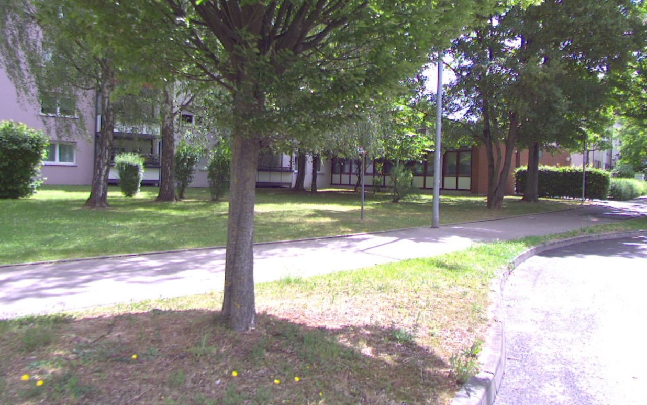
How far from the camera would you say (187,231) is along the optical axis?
35.5 ft

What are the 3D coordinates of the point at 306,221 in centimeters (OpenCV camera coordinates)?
(-47, 48, 1386)

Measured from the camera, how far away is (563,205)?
23.9m

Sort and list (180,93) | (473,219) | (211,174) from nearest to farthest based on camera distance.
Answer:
1. (180,93)
2. (473,219)
3. (211,174)

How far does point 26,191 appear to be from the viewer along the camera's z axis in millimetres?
19243

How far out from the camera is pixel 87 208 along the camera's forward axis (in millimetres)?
14999

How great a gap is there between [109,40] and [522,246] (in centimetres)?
931

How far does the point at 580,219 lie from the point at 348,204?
8.20 m

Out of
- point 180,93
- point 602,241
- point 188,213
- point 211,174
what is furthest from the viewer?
point 211,174

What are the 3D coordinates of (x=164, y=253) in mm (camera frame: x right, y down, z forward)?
(-2650, 825, 8459)

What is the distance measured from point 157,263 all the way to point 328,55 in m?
5.13

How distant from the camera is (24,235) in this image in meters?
9.58

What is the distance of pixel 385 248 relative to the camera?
10057mm

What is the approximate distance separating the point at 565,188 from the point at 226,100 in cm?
2990

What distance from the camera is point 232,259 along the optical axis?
27.3ft

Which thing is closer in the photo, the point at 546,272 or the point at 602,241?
the point at 546,272

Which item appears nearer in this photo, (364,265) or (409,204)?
(364,265)

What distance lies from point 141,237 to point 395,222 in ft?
23.1

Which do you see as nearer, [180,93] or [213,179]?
[180,93]

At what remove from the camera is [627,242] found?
13.1 m

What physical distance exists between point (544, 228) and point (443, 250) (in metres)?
5.79

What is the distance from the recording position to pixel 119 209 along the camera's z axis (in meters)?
15.2

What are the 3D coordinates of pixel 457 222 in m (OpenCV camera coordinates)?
(3.69, 0.53, 14.88)
